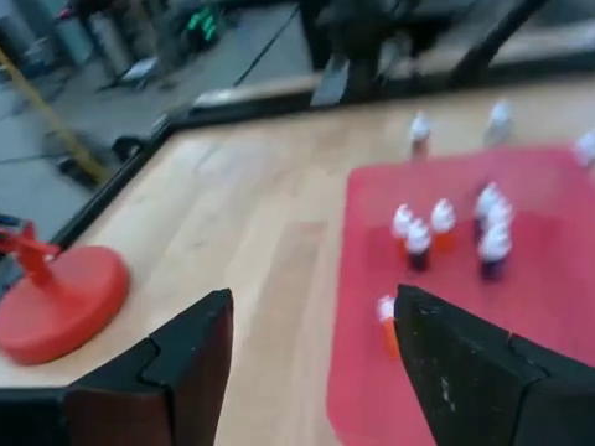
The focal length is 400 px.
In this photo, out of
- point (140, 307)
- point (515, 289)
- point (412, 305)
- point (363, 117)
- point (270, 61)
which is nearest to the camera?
point (412, 305)

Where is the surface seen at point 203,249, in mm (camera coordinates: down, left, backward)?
(31, 110, -465)

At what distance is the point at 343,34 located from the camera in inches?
23.43

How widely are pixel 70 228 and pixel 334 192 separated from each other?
376mm

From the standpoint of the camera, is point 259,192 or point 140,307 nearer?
point 140,307

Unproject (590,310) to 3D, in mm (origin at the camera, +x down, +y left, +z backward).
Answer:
(64, -214, -304)

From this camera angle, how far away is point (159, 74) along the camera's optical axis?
4.350 metres

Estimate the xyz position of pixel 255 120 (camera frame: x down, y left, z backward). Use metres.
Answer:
(-0.187, 0.077, -0.736)

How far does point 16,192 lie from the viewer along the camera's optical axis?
119.49 inches

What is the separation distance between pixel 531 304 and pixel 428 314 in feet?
0.918

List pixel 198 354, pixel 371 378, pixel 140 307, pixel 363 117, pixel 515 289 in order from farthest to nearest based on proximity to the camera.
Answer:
pixel 363 117, pixel 140 307, pixel 515 289, pixel 371 378, pixel 198 354

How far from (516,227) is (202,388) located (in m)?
0.380

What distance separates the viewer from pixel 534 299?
1.051 ft

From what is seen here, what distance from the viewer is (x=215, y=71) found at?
3993 mm

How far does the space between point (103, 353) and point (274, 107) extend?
501 millimetres

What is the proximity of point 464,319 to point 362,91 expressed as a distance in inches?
24.68

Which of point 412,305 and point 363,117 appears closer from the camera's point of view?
point 412,305

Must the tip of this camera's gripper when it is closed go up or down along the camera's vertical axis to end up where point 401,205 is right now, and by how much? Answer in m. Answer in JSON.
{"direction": "up", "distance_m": 0.038}

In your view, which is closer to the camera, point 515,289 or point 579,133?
point 515,289

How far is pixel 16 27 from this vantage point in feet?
15.886

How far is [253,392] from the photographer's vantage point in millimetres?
308

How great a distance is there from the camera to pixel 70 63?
506.6cm

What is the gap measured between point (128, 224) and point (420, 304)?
0.530 m

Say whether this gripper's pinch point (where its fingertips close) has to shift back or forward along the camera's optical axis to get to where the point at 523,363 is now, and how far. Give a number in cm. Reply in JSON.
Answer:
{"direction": "back", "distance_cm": 4.5}

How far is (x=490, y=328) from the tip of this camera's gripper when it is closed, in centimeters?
4.5

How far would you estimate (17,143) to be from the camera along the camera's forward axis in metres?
3.974

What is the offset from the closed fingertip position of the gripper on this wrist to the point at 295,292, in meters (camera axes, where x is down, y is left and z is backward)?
(0.046, 0.006, -0.270)
